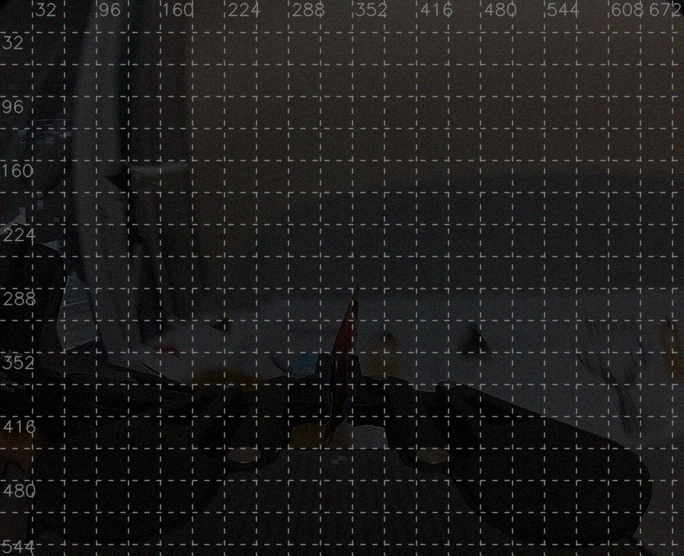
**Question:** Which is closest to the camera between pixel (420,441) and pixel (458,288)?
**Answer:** Pixel (420,441) is nearer the lens.

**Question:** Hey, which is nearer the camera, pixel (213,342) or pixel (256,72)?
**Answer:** That would be pixel (213,342).

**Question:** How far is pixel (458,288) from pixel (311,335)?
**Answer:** My estimate is 304 mm.

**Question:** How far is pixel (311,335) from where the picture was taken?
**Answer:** Close to 640 mm.

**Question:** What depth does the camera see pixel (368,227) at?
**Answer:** Roughly 692 mm from the viewpoint.

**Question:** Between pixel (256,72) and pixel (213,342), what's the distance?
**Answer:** 904 mm or so.

